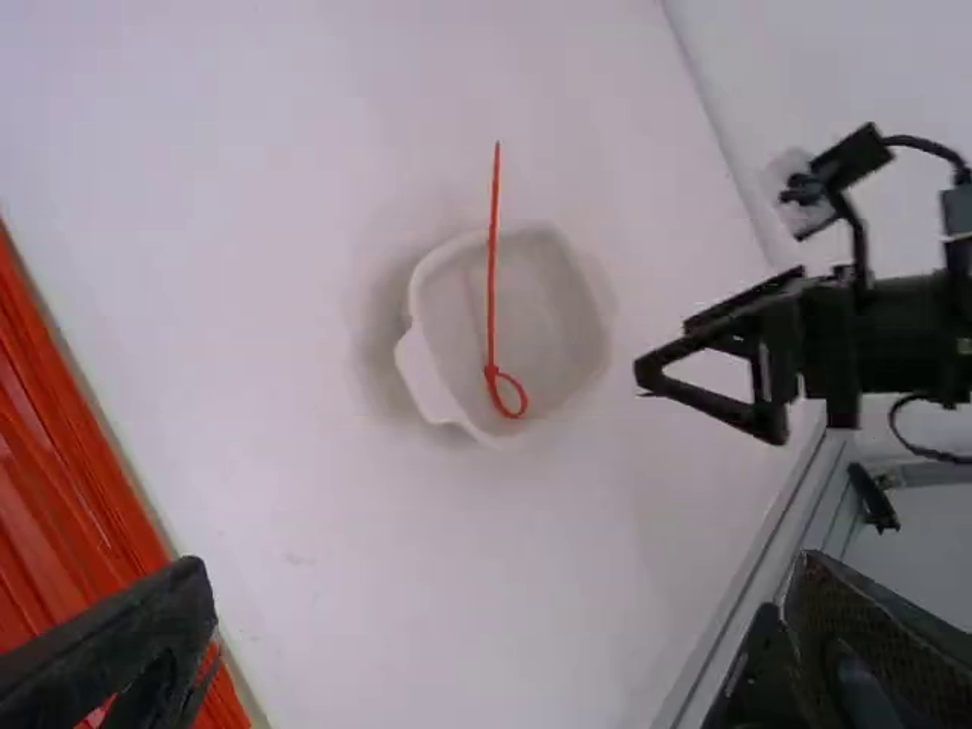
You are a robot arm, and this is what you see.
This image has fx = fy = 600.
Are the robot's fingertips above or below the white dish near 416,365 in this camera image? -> Below
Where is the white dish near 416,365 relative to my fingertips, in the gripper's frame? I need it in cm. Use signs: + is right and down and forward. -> -4.9, 8.0, 24.9
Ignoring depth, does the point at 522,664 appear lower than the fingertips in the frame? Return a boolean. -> True
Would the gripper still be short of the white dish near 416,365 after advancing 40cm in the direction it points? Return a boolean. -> False
